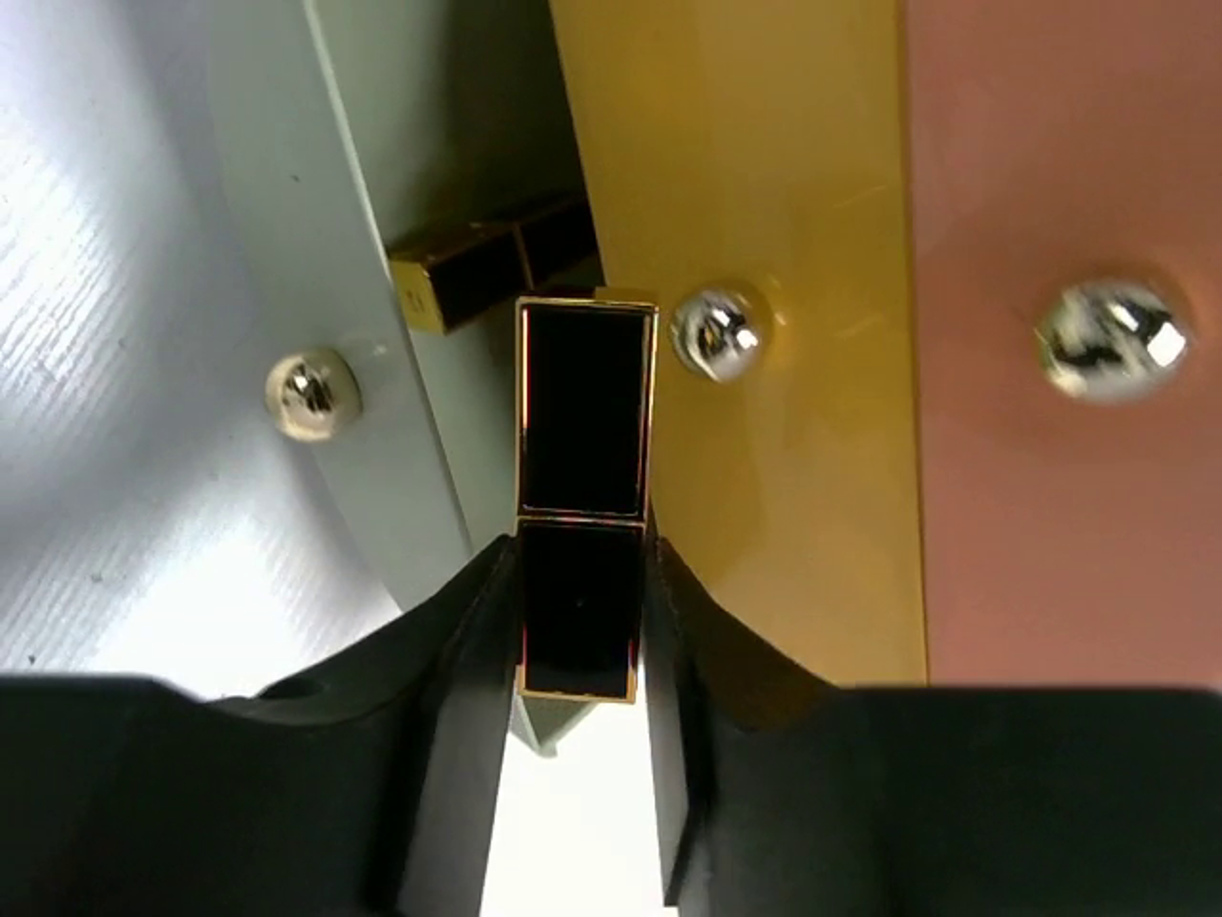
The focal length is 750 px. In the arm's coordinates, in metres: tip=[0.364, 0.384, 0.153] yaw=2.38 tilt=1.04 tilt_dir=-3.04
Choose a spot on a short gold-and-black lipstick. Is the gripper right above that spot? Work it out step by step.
Short gold-and-black lipstick: pixel (585, 501)
Going straight down, the gripper lands at: (423, 510)
Offset right in the image ≈ -0.012 m, ignoring height (the point only appears right of the landing spot because of the viewpoint)
Offset up in the image ≈ 0.014 m
Image right, in the arm's axes = (cos(yaw), sin(yaw)) = (cos(2.38), sin(2.38)) = (-0.724, 0.690)
Image up, in the arm's axes = (-sin(yaw), cos(yaw)) = (-0.690, -0.724)
Move = offset right × image right + offset up × image up = -0.012 × (-0.724, 0.690) + 0.014 × (-0.690, -0.724) = (-0.001, -0.018) m
Goal = tip + move = (0.364, 0.384) + (-0.001, -0.018) = (0.363, 0.366) m
Distance to move = √((-0.001)² + (-0.018)²) = 0.018 m
Lined up (within 0.02 m)? 0.018 < 0.02, so yes
